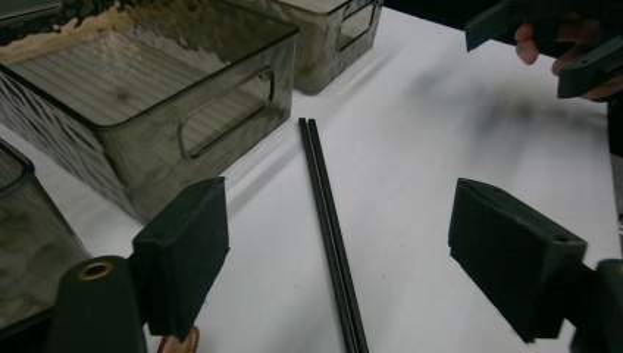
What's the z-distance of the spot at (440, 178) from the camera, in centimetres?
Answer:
24.6 cm
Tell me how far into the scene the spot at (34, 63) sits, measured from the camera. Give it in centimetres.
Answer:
29.5 cm
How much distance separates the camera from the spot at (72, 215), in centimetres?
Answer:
19.1 cm
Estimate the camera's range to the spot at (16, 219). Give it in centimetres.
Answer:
11.8 cm
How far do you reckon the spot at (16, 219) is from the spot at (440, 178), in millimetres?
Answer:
246 mm
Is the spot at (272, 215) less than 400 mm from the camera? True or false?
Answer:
True
